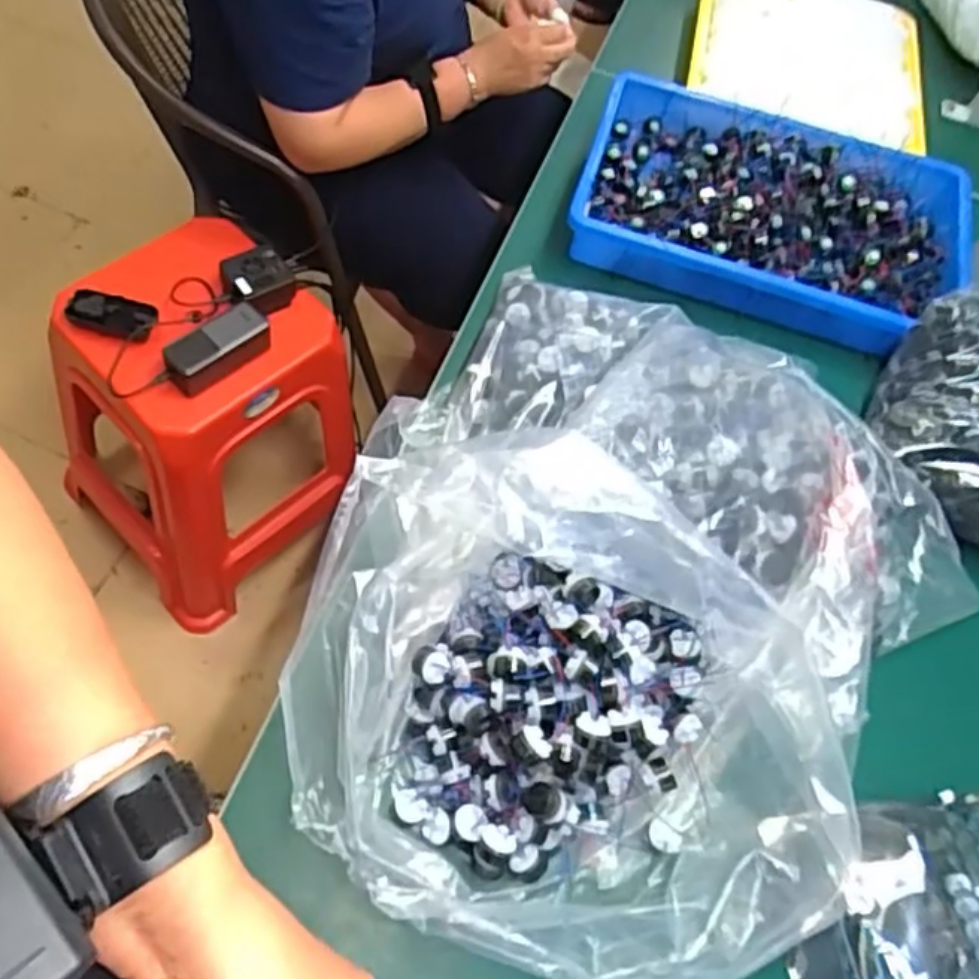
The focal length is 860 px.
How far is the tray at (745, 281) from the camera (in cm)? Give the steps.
Edges: (584, 165), (971, 276)
Physical size: about 40.2 cm
Size in pixels = sqrt((971 - 584)^2 + (276 - 165)^2) = 403 px
Distance from the camera = focal length * physical size / size in pixels = 860 * 40.2 / 403 = 85.8 cm
